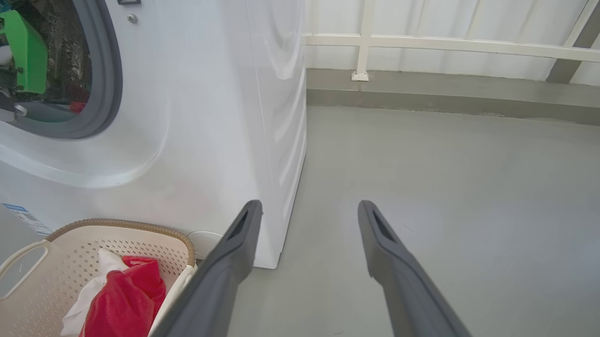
How much distance separates the camera from the pale panelled wall at column 456, row 14? A rough figure will do. Write numbers in words.
Answer:
one hundred two centimetres
Is the spot at column 384, row 35 nearer to the camera than the white front-loading washing machine at column 217, row 89, or the other way round?
Answer:
the white front-loading washing machine at column 217, row 89
Q: distance between the spot at column 59, row 15 and the pale panelled wall at column 456, row 14? A rough figure will do. Write numbers in words.
Answer:
one hundred twenty-six centimetres
Give the depth of the spot at column 308, row 96 relative to the camera. A rough figure will do. Write numbers in words.
Answer:
one hundred ten centimetres
How far back from the lens is the spot at column 54, row 204? A rough figure will do. Write numbers in words.
Answer:
forty-five centimetres
What's the z-distance of the spot at column 478, row 25 from the camera? A rough figure will do. Write numbers in words.
Answer:
ninety-eight centimetres
